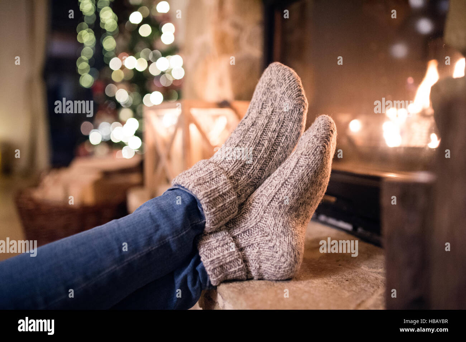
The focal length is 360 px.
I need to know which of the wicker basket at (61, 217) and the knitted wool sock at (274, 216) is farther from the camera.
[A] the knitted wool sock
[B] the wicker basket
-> [B] the wicker basket
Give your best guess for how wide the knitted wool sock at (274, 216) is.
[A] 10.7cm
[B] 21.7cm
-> [A] 10.7cm
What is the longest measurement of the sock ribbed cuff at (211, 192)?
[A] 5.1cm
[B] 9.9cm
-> [B] 9.9cm
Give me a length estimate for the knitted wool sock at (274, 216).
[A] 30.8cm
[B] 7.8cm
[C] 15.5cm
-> [A] 30.8cm
